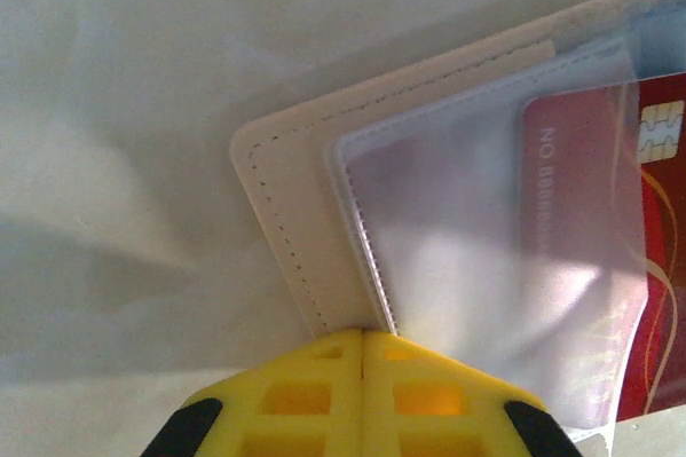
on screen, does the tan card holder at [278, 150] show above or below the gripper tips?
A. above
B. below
A.
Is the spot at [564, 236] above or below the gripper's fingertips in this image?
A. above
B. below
A.
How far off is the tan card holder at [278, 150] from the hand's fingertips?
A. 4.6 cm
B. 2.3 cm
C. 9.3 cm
A.
